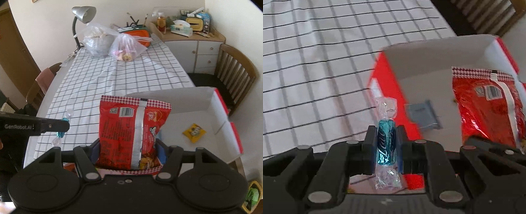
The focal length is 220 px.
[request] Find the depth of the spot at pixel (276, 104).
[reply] About 347 mm.
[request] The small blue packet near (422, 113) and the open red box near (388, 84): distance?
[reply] Around 102 mm, point to point.
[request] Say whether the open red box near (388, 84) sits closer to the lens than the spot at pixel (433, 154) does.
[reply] No
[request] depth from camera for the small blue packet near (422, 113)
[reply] Close to 399 mm.
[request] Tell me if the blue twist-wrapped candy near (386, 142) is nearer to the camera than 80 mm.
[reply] No
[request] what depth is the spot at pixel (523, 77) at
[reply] 1036 mm or so.
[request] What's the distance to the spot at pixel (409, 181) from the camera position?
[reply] The camera is 348 mm from the spot at pixel (409, 181).
